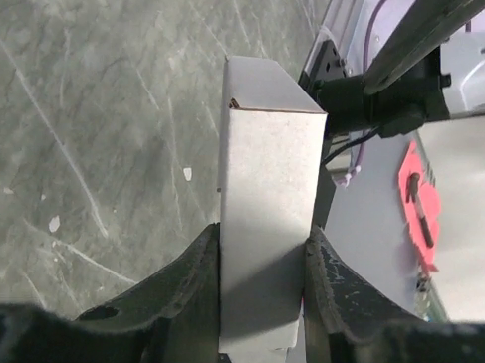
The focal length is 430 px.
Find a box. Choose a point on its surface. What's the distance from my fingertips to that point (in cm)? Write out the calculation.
Where the fingertips would meet: at (267, 232), depth: about 14.9 cm
Box: at (272, 116), depth: about 10.8 cm
Forward = object depth - fingertip depth = 10.8 - 14.9 = -4.1 cm
Right of the fingertips: about 0.3 cm
Down from the fingertips: about -3.4 cm
Total distance = sqrt(forward^2 + right^2 + down^2) = sqrt((-4.1)^2 + 0.3^2 + (-3.4)^2) = 5.3 cm
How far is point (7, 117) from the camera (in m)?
0.210
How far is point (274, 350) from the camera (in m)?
0.137
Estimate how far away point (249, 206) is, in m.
0.116
